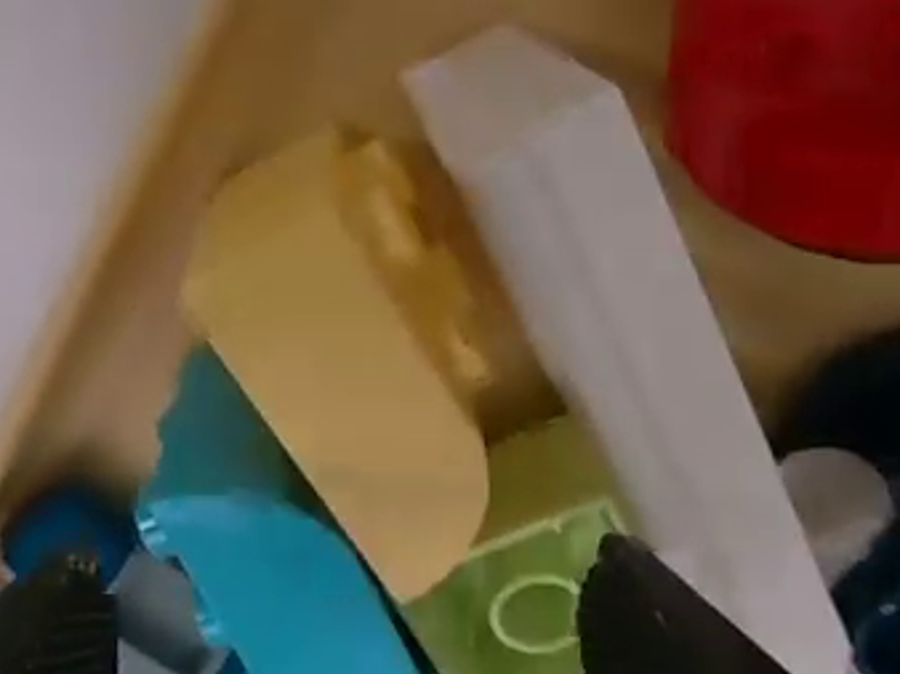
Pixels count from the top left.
The yellow block located at x=320, y=366 within 1.1 cm of the fingers' ends? Reply YES or NO.
NO
